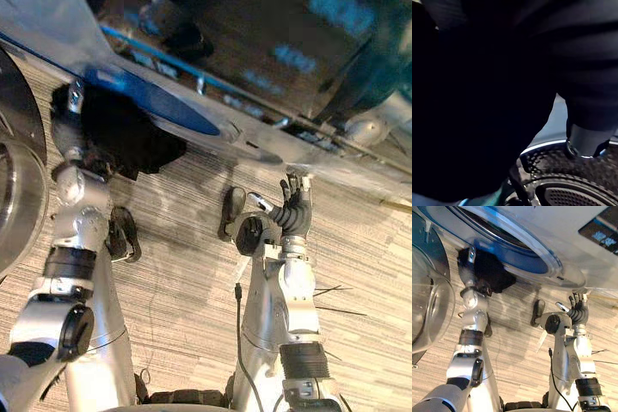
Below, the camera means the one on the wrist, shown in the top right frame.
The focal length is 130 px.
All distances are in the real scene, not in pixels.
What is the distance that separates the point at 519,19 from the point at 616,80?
54 millimetres

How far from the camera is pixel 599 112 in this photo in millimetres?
79

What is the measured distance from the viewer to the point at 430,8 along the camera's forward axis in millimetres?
93

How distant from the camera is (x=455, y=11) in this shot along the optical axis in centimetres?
8.2

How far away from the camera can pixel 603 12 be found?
0.042 meters

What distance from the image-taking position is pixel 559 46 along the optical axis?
58 millimetres

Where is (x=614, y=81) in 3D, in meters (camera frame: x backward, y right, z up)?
(-0.060, 0.049, 0.011)

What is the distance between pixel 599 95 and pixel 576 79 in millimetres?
16

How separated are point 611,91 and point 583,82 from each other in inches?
0.62

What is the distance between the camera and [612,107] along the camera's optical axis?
0.073 metres

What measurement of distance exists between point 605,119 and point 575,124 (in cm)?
2.2

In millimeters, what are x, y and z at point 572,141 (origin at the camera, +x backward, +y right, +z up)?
(-136, 63, -41)

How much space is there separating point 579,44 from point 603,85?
0.086ft

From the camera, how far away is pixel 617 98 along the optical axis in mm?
68

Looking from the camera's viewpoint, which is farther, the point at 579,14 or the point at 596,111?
the point at 596,111

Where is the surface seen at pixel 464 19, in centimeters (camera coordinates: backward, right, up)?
(-8.3, -3.0, 5.0)

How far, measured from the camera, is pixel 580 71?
0.063m

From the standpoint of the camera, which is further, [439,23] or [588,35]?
[439,23]

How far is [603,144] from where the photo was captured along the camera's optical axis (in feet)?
0.373

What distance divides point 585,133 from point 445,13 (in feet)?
0.416

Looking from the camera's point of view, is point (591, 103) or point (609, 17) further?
point (591, 103)
